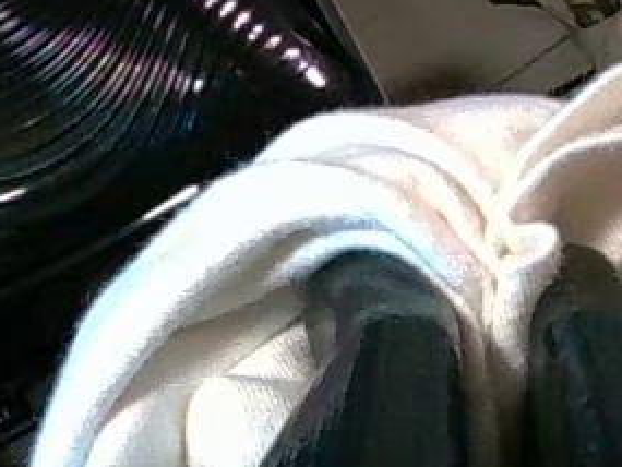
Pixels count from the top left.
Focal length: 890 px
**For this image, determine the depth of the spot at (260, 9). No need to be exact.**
Close to 789mm.

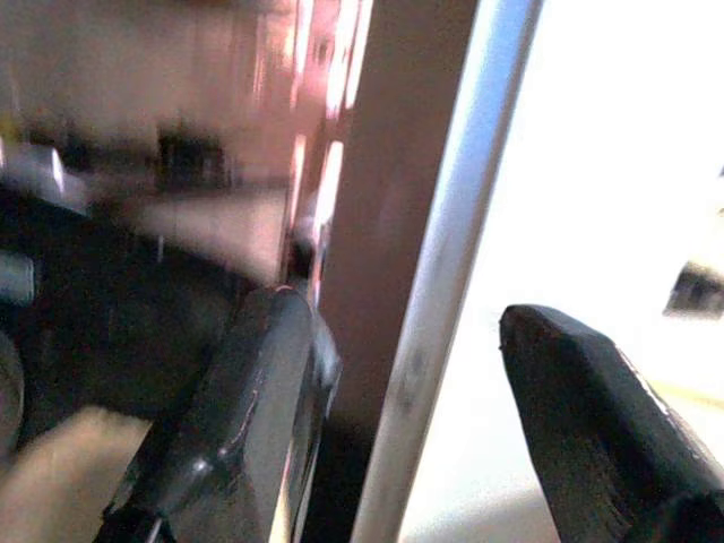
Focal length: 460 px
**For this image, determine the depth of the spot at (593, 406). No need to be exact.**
Close to 64mm.

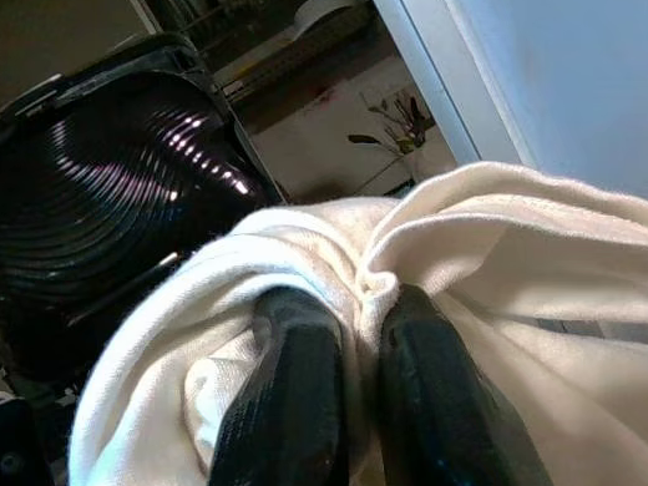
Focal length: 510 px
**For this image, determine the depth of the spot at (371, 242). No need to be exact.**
Close to 96mm.

